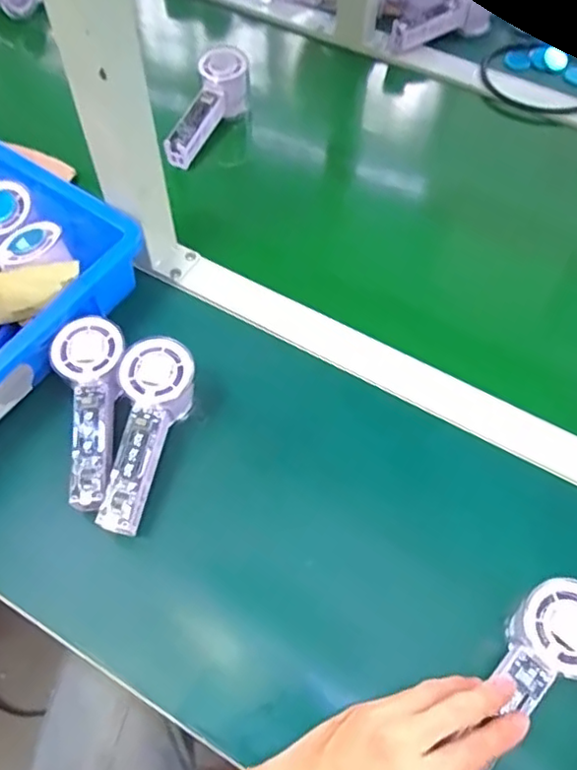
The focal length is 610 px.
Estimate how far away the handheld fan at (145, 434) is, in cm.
47.7
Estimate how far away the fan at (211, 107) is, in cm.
68.6
